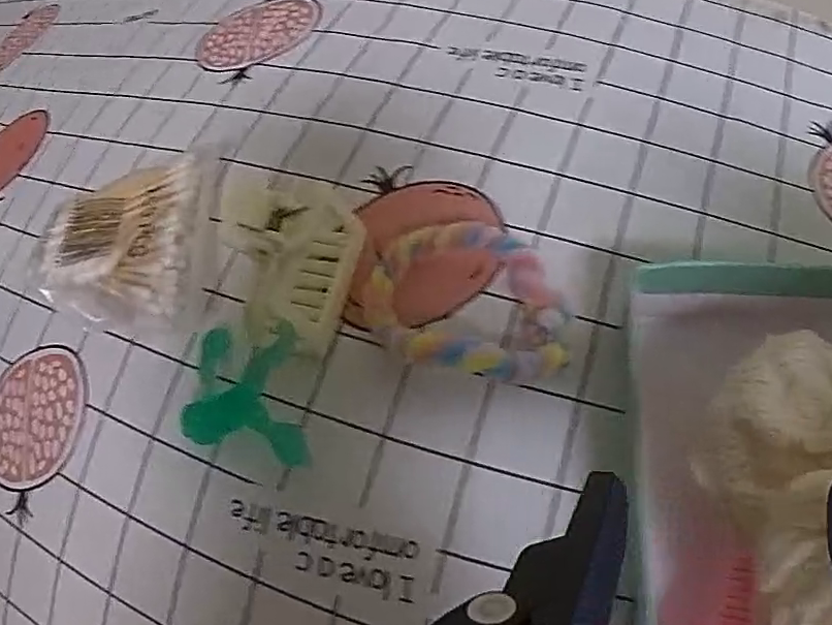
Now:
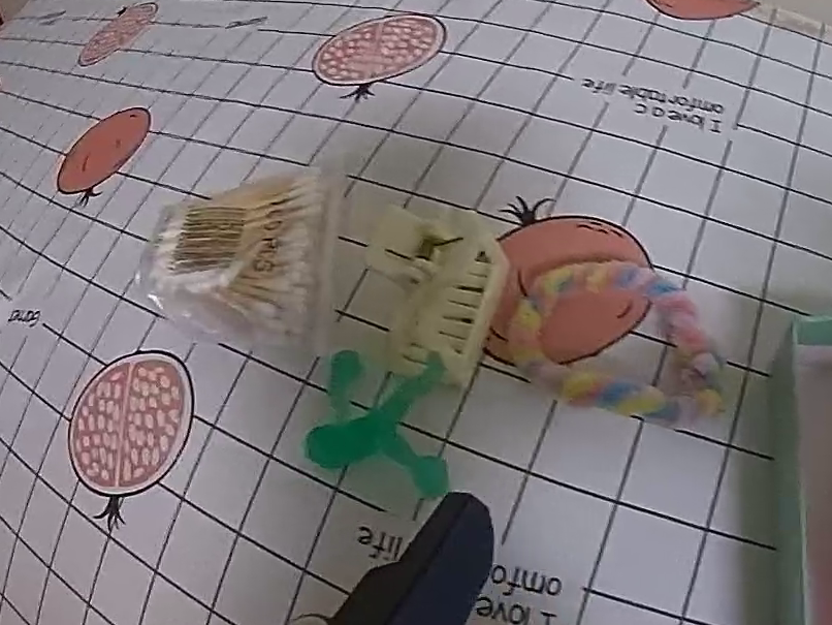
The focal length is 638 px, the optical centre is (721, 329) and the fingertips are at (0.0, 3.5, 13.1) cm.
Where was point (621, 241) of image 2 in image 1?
[475, 203]
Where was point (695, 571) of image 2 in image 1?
[547, 529]
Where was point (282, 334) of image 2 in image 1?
[157, 316]
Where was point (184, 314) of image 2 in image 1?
[72, 305]
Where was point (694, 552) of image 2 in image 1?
[546, 509]
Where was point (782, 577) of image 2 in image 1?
[637, 533]
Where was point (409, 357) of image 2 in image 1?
[269, 329]
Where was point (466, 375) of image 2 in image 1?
[323, 344]
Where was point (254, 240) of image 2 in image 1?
[132, 228]
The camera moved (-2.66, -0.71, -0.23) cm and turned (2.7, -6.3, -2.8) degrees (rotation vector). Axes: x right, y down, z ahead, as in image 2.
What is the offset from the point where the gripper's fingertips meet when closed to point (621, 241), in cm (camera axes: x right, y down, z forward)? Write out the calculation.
In image 1: (475, 203)
Lens distortion: too large to triangulate
Depth ~ 23.2 cm
Right of the camera = (x - centre x) * depth / focal length = (621 - 721) * 23.2 / 638 = -3.6 cm
Down from the camera = (y - centre y) * depth / focal length = (241 - 329) * 23.2 / 638 = -3.2 cm
From the fingertips = (right, down, depth) - fingertips = (-3.6, -3.2, 23.2) - (0.0, 3.5, 13.1) = (-3.6, -6.7, 10.1) cm
Between the fingers? no
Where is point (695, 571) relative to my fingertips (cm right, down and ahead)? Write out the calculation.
In image 1: (547, 529)
Lens distortion: too large to triangulate
Depth ~ 18.1 cm
Right of the camera ~ -0.8 cm
Down from the camera ~ 7.2 cm
From the fingertips = (right, down, depth) - fingertips = (-0.8, 7.2, 18.1) - (0.0, 3.5, 13.1) = (-0.8, 3.7, 5.0) cm
Between the fingers? no
